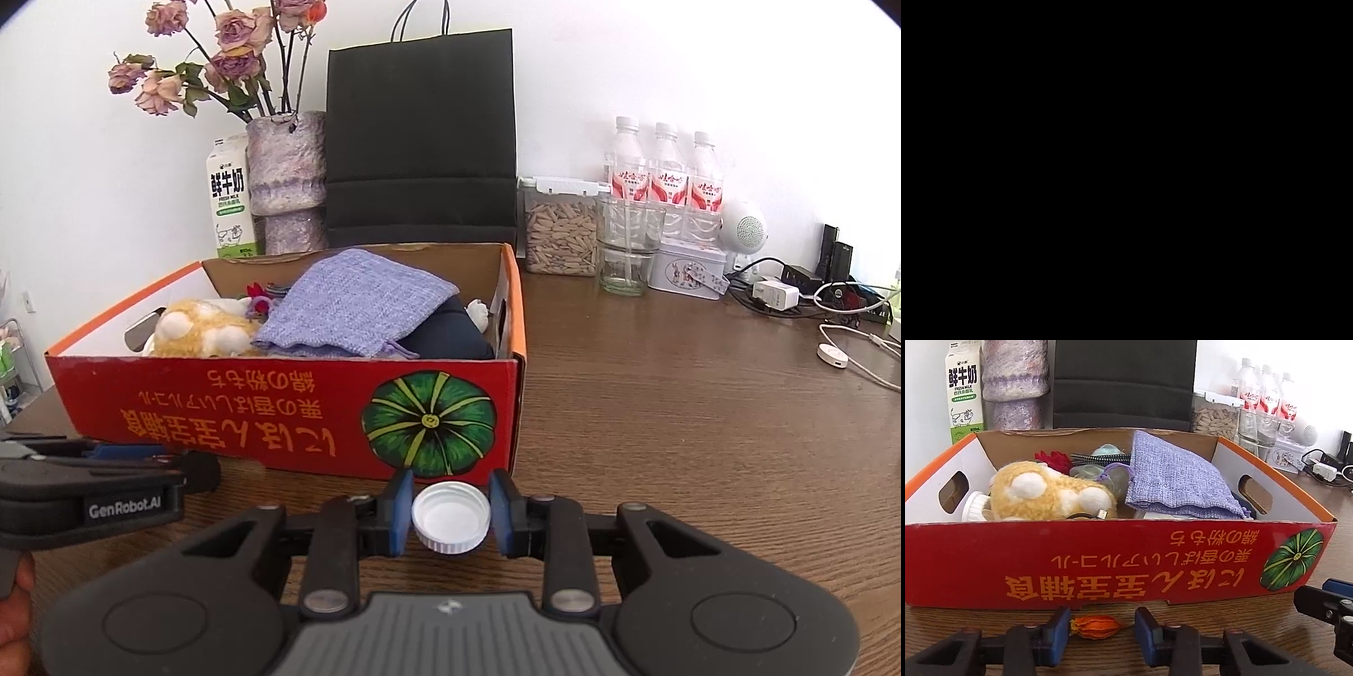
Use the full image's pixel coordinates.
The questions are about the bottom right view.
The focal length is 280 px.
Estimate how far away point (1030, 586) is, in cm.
16.3
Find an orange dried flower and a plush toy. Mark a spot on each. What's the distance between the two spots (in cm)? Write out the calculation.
Orange dried flower: pixel (1095, 627), depth ≈ 15.7 cm
Plush toy: pixel (1046, 496), depth ≈ 20.2 cm
Difference across the image ≈ 9.1 cm
Depth difference = 20.2 − 15.7 = 4.5 cm
Total distance = √(difference across the image² + depth difference²) = √(9.1² + 4.5²) = 10.2 cm
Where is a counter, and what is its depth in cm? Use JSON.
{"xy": [918, 631], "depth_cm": 15.5}
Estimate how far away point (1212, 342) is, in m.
0.471
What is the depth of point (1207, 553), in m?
0.159
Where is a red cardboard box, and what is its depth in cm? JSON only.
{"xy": [1068, 571], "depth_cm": 15.8}
